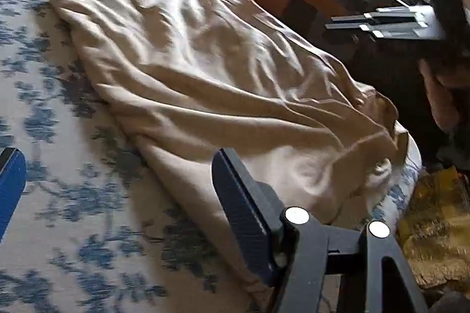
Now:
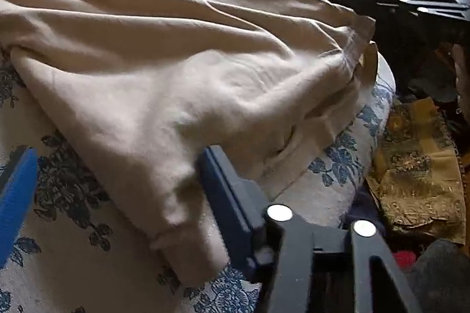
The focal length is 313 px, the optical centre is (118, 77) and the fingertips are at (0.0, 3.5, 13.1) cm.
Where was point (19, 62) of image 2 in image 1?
[146, 148]
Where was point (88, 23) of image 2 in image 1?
[200, 120]
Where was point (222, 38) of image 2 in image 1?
[296, 135]
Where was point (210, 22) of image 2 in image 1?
[286, 121]
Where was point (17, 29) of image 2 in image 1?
[142, 120]
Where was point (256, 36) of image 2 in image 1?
[319, 132]
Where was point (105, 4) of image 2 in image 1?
[206, 101]
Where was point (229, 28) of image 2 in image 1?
[300, 126]
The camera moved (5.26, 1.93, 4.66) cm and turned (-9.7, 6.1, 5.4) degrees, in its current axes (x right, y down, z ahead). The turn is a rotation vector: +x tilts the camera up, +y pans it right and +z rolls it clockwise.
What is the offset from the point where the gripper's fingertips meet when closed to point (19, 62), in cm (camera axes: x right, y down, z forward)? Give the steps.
In image 1: (146, 148)
Lens distortion: small
Without the rotation = (146, 148) rotated by (9.7, -6.1, -5.4) degrees = (116, 92)
Disparity in x = 116 - 19 = 97 px
Pixels from centre = 116 - 118 = -2 px
Depth = (focal length × move right - pixels from centre × move ahead) / disparity = (313 × 5.26 - (-2) × 4.66) / 97 = (1646.38 - (-9.32)) / 97 = 1655.7 / 97 = 17.1 cm
Right of the camera ≈ -5.6 cm
Down from the camera ≈ -0.9 cm
Offset = (right, down, depth) - fingertips = (-5.6, -0.9, 17.1) - (0.0, 3.5, 13.1) = (-5.6, -4.4, 4.0) cm
Would the fingertips close on that exact spot? no
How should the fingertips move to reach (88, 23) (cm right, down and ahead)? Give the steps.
In image 1: (200, 120)
Lens distortion: small
Without the rotation = (200, 120) rotated by (9.7, -6.1, -5.4) degrees = (166, 60)
Disparity in x = 166 - 88 = 78 px
Pixels from centre = 166 - 118 = 48 px
Depth = (focal length × move right - pixels from centre × move ahead) / disparity = (313 × 5.26 - 48 × 4.66) / 78 = (1646.38 - 223.68) / 78 = 1422.7 / 78 = 18.2 cm
Right of the camera = (x - centre x) × depth / focal length = (88 - 118) × 18.2 / 313 = -1.7 cm
Down from the camera = (y - centre y) × depth / focal length = (23 - 77) × 18.2 / 313 = -3.1 cm
Offset = (right, down, depth) - fingertips = (-1.7, -3.1, 18.2) - (0.0, 3.5, 13.1) = (-1.7, -6.6, 5.1) cm
Would the fingertips close on that exact spot? no
